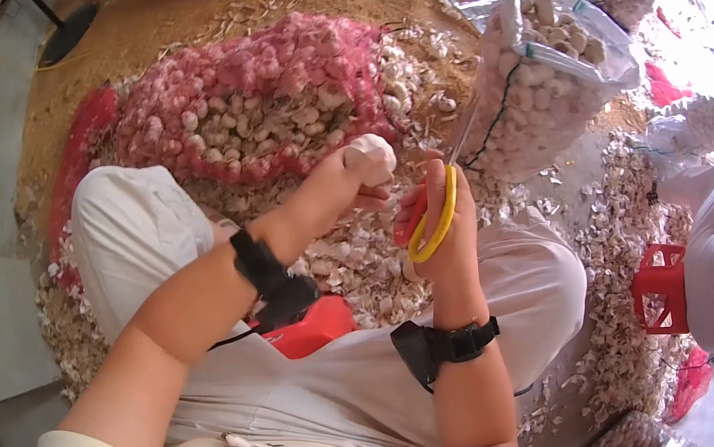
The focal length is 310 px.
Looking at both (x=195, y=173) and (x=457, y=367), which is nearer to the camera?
(x=457, y=367)

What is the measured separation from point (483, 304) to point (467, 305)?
0.024m

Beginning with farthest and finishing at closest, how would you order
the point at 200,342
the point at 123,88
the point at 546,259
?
the point at 123,88 → the point at 546,259 → the point at 200,342

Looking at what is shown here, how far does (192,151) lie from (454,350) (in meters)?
0.686

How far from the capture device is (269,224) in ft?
0.965

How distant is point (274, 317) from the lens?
0.980 feet

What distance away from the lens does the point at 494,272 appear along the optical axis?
0.380m

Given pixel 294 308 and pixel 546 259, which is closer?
pixel 294 308

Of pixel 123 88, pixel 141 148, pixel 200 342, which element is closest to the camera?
pixel 200 342

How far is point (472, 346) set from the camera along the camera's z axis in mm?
270

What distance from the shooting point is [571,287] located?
1.045 ft

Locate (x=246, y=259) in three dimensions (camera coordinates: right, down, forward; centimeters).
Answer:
(-10.8, 3.5, 28.6)

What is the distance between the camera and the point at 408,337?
294mm

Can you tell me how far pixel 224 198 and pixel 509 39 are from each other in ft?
2.475

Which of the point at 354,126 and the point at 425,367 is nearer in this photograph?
the point at 425,367

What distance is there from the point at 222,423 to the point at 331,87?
66.8 cm

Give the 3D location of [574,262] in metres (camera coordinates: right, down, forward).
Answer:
(0.286, 0.050, 0.330)

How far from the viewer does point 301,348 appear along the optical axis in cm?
42.5

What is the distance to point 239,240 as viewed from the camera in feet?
0.947

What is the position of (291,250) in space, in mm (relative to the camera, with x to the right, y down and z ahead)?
(-65, 26, 302)

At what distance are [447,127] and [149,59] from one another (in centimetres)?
103.4

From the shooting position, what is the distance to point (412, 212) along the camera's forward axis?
0.344 metres

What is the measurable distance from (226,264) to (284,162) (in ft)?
1.590
